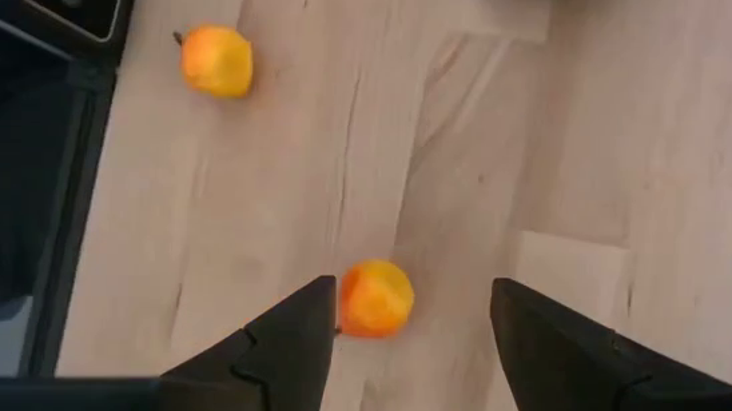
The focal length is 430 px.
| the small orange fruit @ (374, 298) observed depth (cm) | 16 |
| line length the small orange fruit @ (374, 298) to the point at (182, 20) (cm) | 16 |
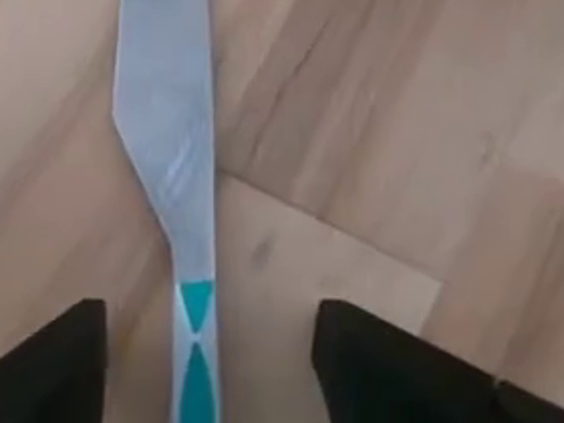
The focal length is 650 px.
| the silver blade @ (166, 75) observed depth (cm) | 11 |
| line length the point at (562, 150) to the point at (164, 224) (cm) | 6 |
